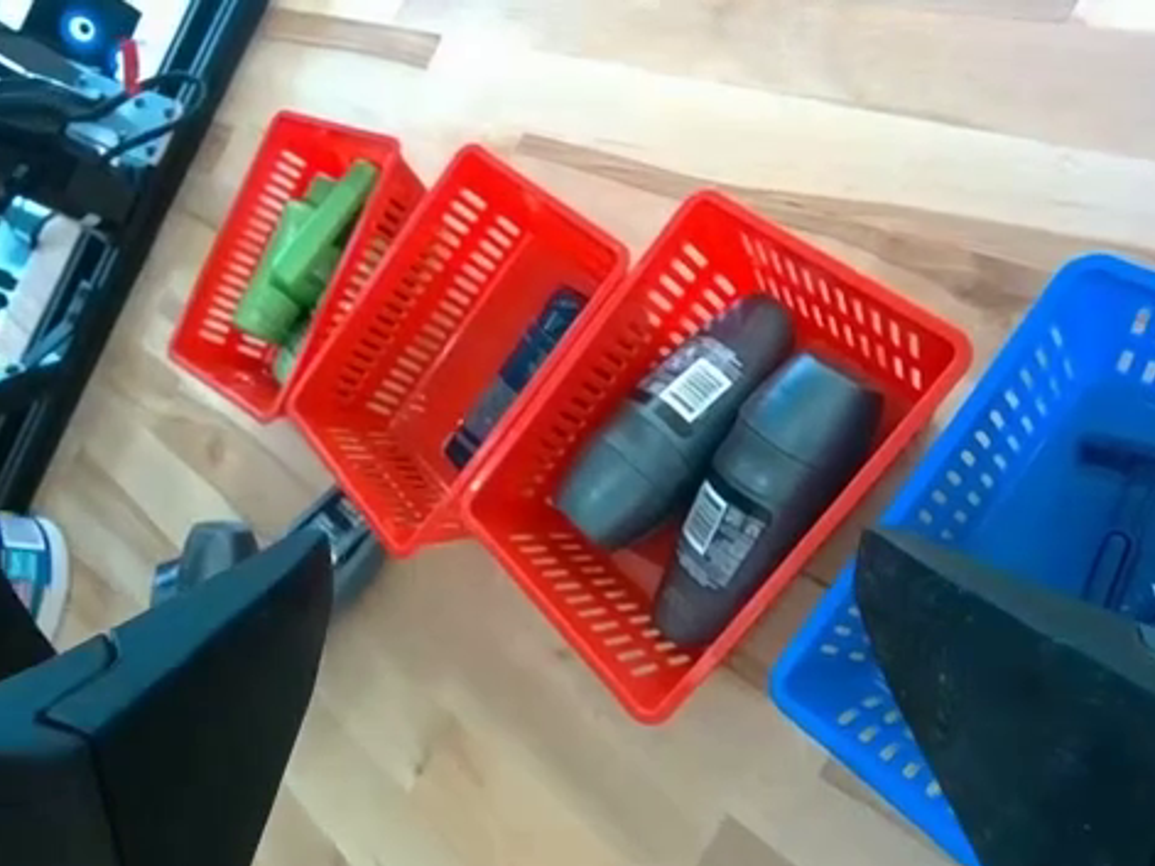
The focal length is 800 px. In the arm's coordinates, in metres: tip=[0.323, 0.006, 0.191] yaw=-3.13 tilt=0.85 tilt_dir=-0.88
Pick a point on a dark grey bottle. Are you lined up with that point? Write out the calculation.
Dark grey bottle: pixel (636, 469)
Where the gripper would land if it went straight down: (921, 624)
Gap right in the image ≈ -0.080 m
Gap up in the image ≈ 0.055 m
Image right, in the arm's axes = (cos(yaw), sin(yaw)) = (cos(-3.13), sin(-3.13)) = (-1.000, -0.012)
Image up, in the arm's axes = (-sin(yaw), cos(yaw)) = (0.012, -1.000)
Move = gap right · image right + gap up · image up = -0.080 · (-1.000, -0.012) + 0.055 · (0.012, -1.000) = (0.081, -0.054) m
Target = tip + move = (0.323, 0.006) + (0.081, -0.054) = (0.404, -0.048) m
Length of the move = √(0.081² + (-0.054)²) = 0.097 m
Lined up (within 0.02 m)? 0.097 ≥ 0.02, so no
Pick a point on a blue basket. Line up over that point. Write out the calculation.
Blue basket: pixel (1143, 359)
Where the gripper would land if it went straight down: (921, 624)
Gap right in the image ≈ 0.073 m
Gap up in the image ≈ 0.073 m
Image right, in the arm's axes = (cos(yaw), sin(yaw)) = (cos(-3.13), sin(-3.13)) = (-1.000, -0.012)
Image up, in the arm's axes = (-sin(yaw), cos(yaw)) = (0.012, -1.000)
Move = gap right · image right + gap up · image up = 0.073 · (-1.000, -0.012) + 0.073 · (0.012, -1.000) = (-0.072, -0.074) m
Target = tip + move = (0.323, 0.006) + (-0.072, -0.074) = (0.251, -0.068) m
Length of the move = √((-0.072)² + (-0.074)²) = 0.103 m
Lined up before moving (within 0.02 m)? 0.103 ≥ 0.02, so no
